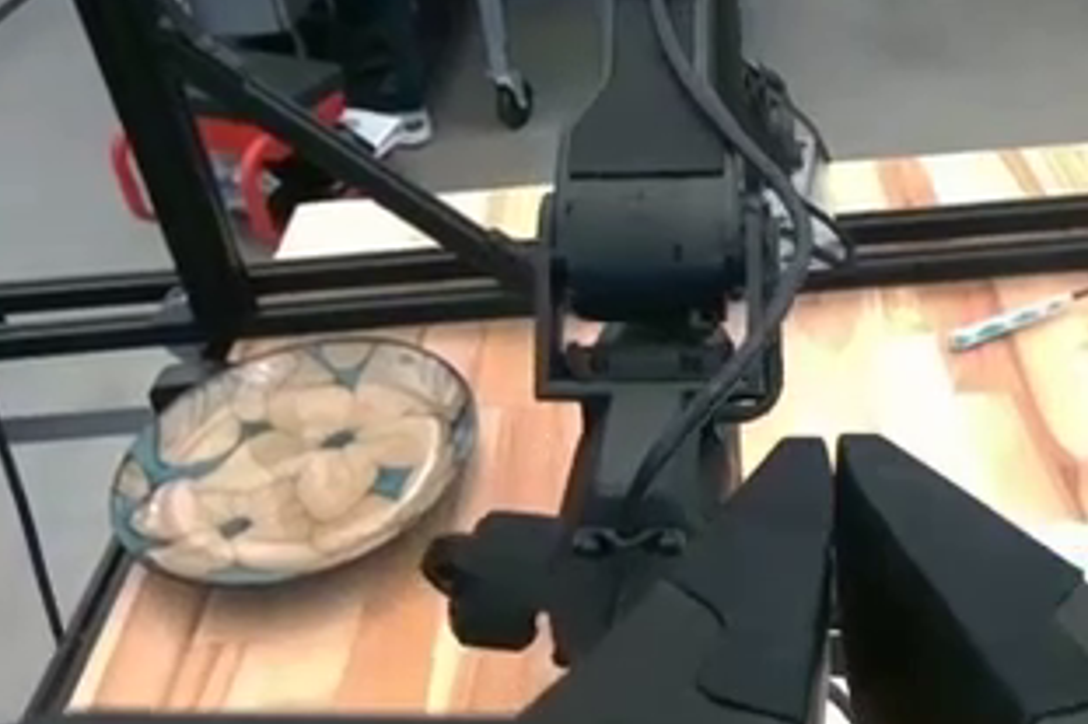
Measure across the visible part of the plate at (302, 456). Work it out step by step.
True size: about 21.3 cm
Edges: (112, 511), (470, 414)
Apparent size = sqrt((470 - 112)^2 + (511 - 414)^2) = 371 px
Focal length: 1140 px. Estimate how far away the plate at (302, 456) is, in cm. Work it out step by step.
Distance from the camera = focal length * true size / apparent size = 1140 * 21.3 / 371 = 65.5 cm
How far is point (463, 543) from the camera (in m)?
0.488
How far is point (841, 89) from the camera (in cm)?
292.7
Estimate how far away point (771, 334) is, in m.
0.379
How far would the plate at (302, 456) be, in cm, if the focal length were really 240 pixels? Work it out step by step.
Distance from the camera = focal length * true size / apparent size = 240 * 21.3 / 371 = 13.8 cm
